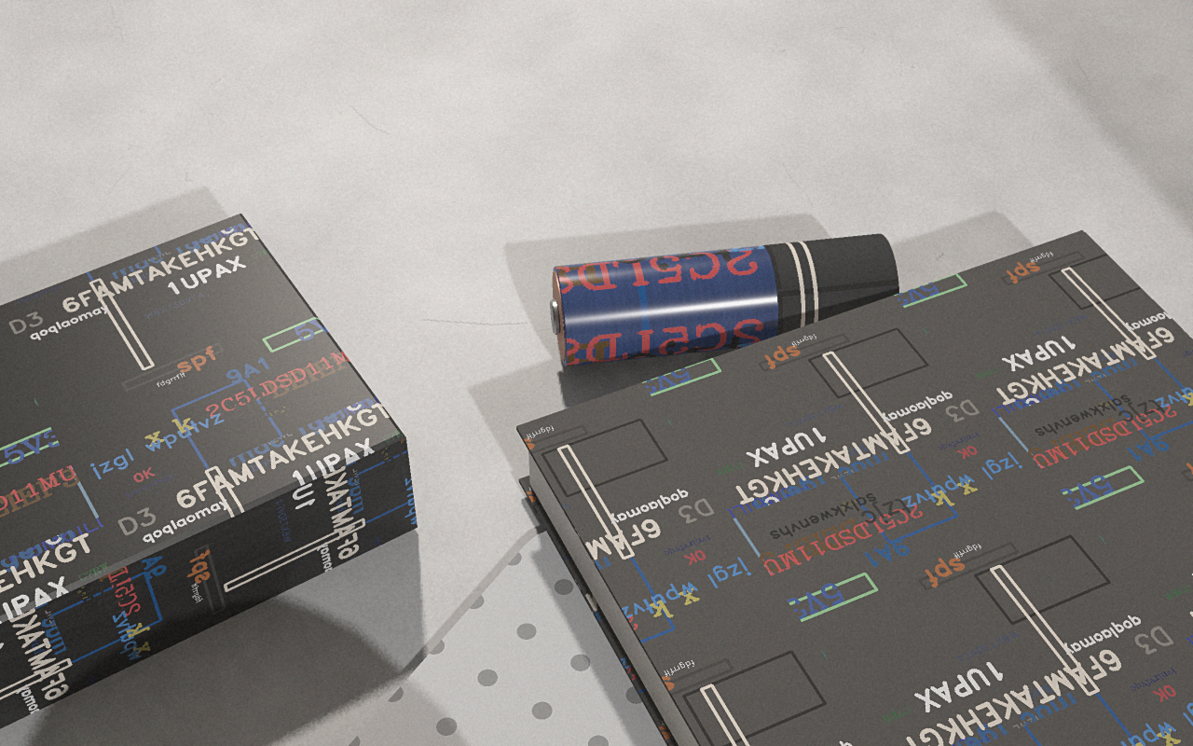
State how much farther from the camera the surface at [283, 244] is than the surface at [1040, 529].
Answer: 3.1 inches.
State how much farther from the camera the surface at [286, 252] is than the surface at [620, 598].
Answer: 3.4 inches.
Is the surface at [230, 278] less than 8.1 inches away from where the picture was taken?
Answer: No.
